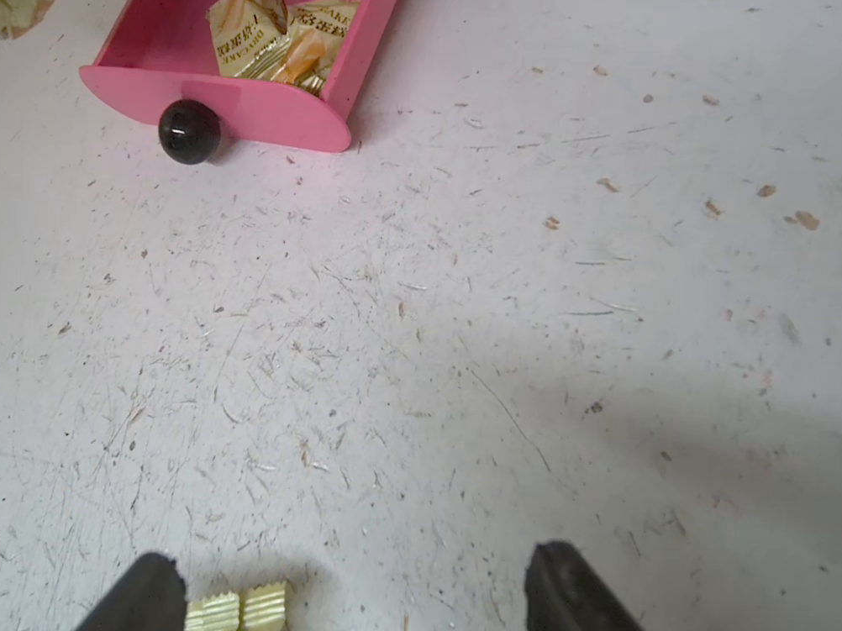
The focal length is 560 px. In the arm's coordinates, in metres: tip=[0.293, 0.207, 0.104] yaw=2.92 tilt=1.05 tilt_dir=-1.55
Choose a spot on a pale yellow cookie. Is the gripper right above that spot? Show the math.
Pale yellow cookie: at (15, 12)
Going straight down, the gripper lands at: (466, 607)
Offset right in the image ≈ -0.129 m
Offset up in the image ≈ 0.179 m
Image right, in the arm's axes = (cos(yaw), sin(yaw)) = (cos(2.92), sin(2.92)) = (-0.976, 0.220)
Image up, in the arm's axes = (-sin(yaw), cos(yaw)) = (-0.220, -0.976)
Move = offset right × image right + offset up × image up = -0.129 × (-0.976, 0.220) + 0.179 × (-0.220, -0.976) = (0.087, -0.203) m
New position = tip + move = (0.293, 0.207) + (0.087, -0.203) = (0.380, 0.004) m
Length of the move = √(0.087² + (-0.203)²) = 0.221 m
Lined up (within 0.02 m)? 0.221 ≥ 0.02, so no
